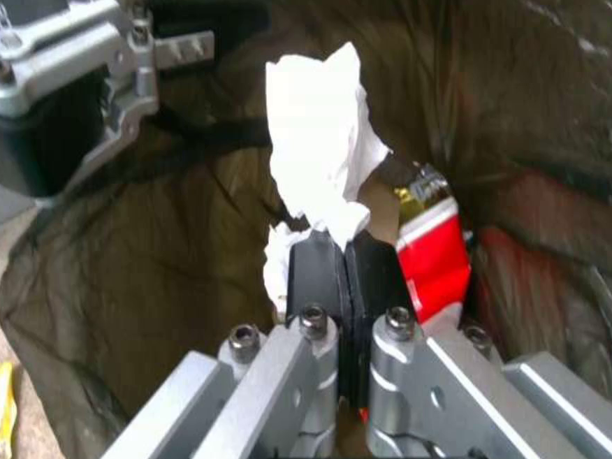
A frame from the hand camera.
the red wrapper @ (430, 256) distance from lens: 30 cm
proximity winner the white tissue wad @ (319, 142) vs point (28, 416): the white tissue wad @ (319, 142)
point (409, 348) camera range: 9 cm
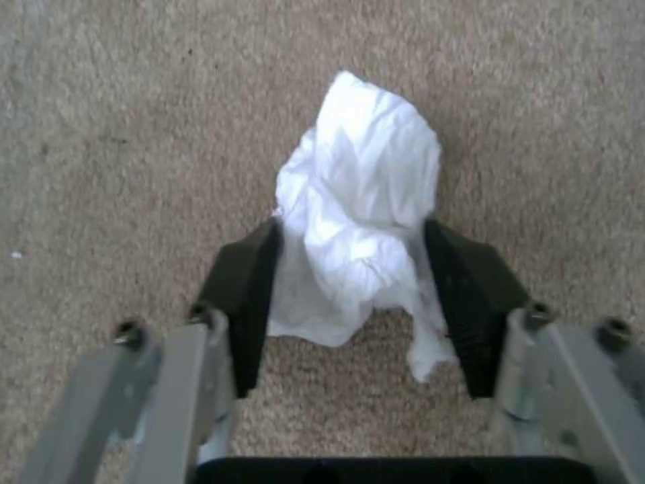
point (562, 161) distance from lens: 13 cm
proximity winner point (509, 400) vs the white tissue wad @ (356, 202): point (509, 400)
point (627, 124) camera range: 14 cm
